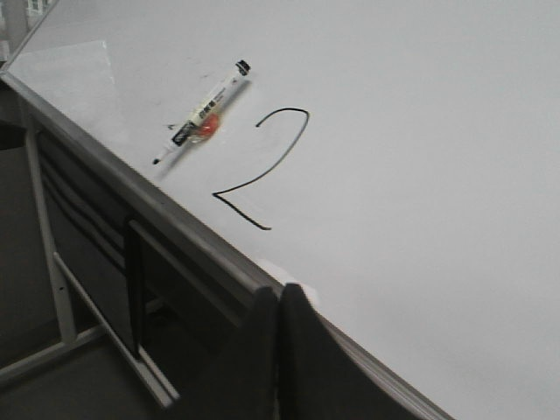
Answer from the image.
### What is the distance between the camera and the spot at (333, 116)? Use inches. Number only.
14.8

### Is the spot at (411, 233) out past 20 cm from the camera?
Yes

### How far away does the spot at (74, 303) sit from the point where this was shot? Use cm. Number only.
121.4

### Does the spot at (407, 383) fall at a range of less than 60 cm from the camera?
Yes

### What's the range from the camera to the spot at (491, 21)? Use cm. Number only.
33.5

